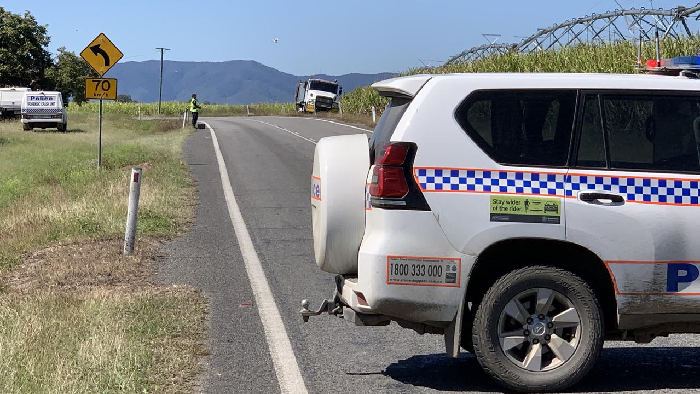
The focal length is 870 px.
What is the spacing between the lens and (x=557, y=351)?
5.16m

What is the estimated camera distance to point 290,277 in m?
8.81

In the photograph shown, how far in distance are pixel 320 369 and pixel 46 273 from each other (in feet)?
14.0

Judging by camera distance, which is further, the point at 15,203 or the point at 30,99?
the point at 30,99

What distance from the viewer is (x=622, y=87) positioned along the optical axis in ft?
17.0

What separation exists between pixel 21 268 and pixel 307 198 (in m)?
6.61

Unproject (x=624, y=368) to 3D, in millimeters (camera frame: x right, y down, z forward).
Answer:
(1842, 1149, 5852)

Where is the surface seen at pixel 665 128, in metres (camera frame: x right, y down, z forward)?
(1.89, -0.41, 5.20)

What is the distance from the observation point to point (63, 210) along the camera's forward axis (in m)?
13.0

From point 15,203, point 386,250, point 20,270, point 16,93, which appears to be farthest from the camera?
point 16,93

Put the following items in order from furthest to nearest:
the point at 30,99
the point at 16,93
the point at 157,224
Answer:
the point at 16,93
the point at 30,99
the point at 157,224

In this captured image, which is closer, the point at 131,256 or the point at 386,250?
the point at 386,250

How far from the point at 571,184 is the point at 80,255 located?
640 centimetres

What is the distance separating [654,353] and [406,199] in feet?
8.25

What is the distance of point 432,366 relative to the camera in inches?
232

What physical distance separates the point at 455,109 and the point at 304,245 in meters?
5.96

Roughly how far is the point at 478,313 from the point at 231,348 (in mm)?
1972

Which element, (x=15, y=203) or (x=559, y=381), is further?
(x=15, y=203)

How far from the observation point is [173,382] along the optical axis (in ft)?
17.6

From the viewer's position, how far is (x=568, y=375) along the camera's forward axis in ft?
16.8

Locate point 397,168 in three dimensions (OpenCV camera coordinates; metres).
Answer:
(0.27, -0.16, 5.00)

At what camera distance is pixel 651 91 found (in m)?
5.20

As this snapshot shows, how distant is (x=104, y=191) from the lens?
15422 millimetres
